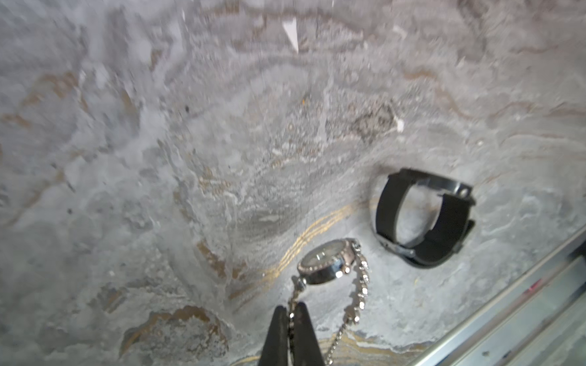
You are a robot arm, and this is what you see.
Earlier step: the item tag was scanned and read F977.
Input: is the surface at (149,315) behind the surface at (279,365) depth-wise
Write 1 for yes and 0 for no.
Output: 1
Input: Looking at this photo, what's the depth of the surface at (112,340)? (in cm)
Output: 10.9
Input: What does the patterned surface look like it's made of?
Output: Grey marble or marble-look stone
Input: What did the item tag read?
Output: The item tag read F977.
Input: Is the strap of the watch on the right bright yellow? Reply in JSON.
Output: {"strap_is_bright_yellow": false, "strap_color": "black"}
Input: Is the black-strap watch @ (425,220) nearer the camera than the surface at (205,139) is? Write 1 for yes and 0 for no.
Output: 0
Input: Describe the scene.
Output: Two watches rest on a grey, marble-patterned surface with brownish veins. One has a dark looped strap, and the other has a round face with a thin, beaded metallic bracelet near the dark gripper tips. A pale, metallic-looking edge runs across the lower right corner.
